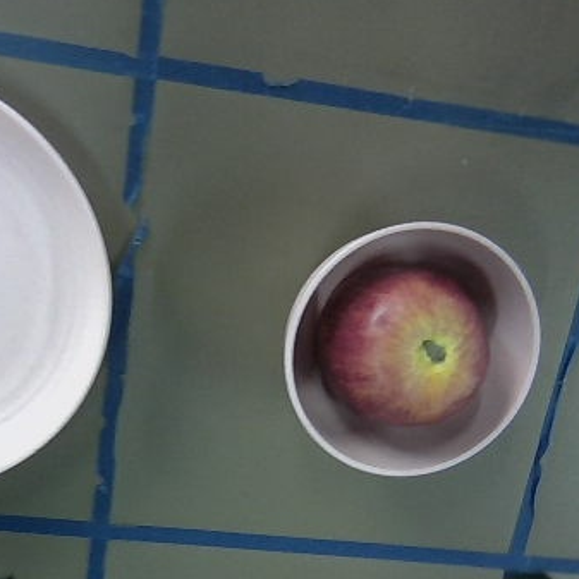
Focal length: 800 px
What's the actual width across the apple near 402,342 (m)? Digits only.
0.076
